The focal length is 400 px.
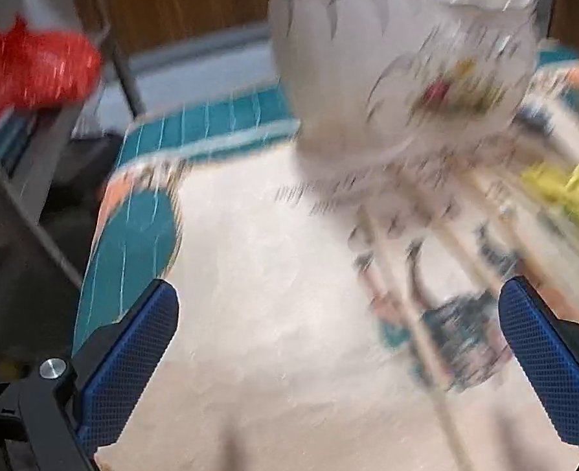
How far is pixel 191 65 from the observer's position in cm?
151.3

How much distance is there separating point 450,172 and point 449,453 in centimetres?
15.9

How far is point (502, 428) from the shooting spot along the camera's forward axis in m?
0.128

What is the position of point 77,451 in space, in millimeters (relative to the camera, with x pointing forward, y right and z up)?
(52, -36, -37)

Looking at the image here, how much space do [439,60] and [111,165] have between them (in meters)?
0.753

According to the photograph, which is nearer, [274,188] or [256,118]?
[274,188]

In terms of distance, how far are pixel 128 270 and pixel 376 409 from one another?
0.145 metres

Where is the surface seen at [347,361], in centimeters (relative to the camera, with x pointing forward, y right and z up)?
(16.1, 2.3, -5.3)

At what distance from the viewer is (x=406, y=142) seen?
23.2 cm

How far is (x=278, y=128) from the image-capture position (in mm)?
270

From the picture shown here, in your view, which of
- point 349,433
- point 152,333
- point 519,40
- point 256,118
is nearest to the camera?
point 152,333

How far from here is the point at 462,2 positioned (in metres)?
0.174

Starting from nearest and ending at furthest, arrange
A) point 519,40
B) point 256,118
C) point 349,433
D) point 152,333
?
1. point 152,333
2. point 349,433
3. point 519,40
4. point 256,118

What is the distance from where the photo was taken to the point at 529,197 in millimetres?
200

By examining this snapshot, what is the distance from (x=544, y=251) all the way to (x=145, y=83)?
161.2 centimetres

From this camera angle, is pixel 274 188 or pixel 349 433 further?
pixel 274 188

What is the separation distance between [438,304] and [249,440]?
10.1 cm

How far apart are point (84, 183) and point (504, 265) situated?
0.762 meters

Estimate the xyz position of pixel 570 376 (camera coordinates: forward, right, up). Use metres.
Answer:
(0.065, 0.057, -0.032)

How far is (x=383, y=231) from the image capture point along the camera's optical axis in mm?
202

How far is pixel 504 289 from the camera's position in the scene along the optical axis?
105 mm

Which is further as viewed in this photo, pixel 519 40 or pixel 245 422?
pixel 519 40

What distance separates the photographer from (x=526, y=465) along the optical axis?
0.115 metres
